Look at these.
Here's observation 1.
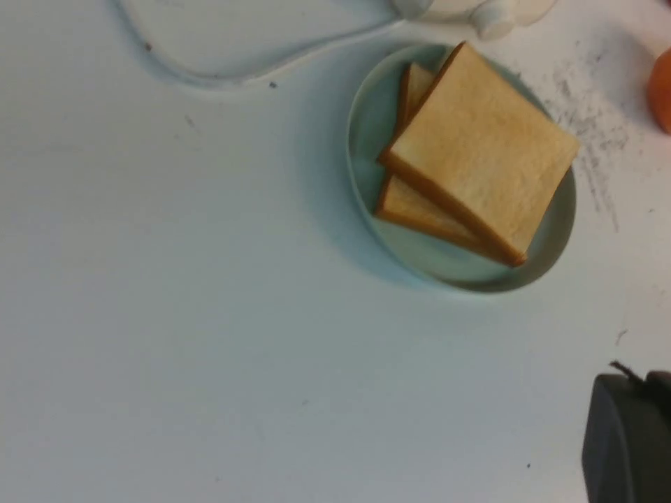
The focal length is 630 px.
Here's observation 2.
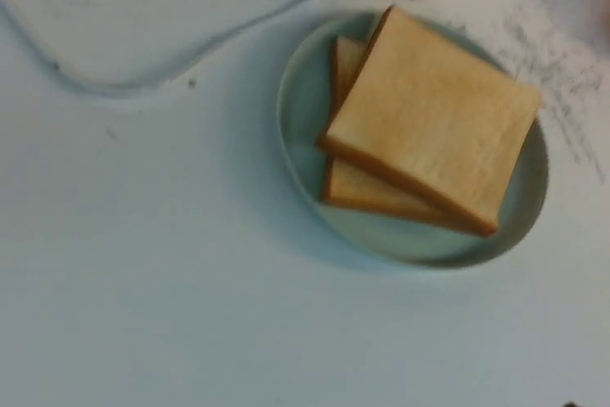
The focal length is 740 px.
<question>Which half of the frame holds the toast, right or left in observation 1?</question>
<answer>Right.</answer>
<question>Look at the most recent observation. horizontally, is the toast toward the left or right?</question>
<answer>Right.</answer>
